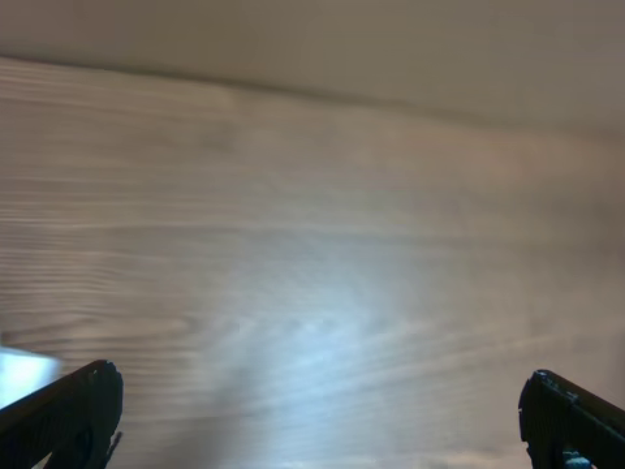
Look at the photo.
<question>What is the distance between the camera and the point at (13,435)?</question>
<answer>2.6 inches</answer>
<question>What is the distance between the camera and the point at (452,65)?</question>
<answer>16.9 inches</answer>
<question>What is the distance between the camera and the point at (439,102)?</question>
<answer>19.0 inches</answer>
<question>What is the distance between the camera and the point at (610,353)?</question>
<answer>18.5 inches</answer>
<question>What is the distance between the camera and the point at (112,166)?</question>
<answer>16.4 inches</answer>
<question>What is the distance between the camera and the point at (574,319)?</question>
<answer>18.7 inches</answer>
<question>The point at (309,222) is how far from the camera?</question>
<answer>17.4 inches</answer>
